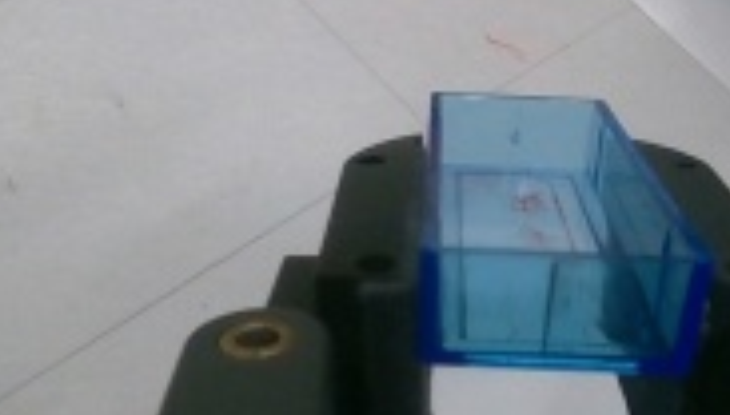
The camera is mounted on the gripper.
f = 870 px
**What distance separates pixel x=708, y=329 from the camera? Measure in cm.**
About 8.5 cm

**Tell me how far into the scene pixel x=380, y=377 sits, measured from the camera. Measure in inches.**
About 3.4 in

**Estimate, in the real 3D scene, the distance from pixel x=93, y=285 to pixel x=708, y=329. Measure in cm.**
About 14.4 cm

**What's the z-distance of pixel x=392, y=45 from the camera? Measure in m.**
About 0.249 m

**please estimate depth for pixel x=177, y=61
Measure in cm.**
About 23.3 cm

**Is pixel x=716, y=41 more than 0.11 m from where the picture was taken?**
Yes

